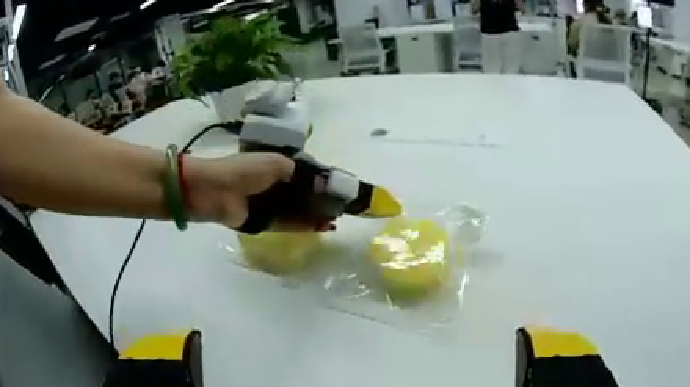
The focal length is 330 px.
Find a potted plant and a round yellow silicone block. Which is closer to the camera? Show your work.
Potted plant: at (221, 61), depth ≈ 71.6 cm
Round yellow silicone block: at (410, 253), depth ≈ 31.1 cm
Comparison: 31.1 < 71.6
Answer: round yellow silicone block
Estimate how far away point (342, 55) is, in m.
3.561
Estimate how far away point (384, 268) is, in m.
0.315
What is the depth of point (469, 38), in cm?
279.9
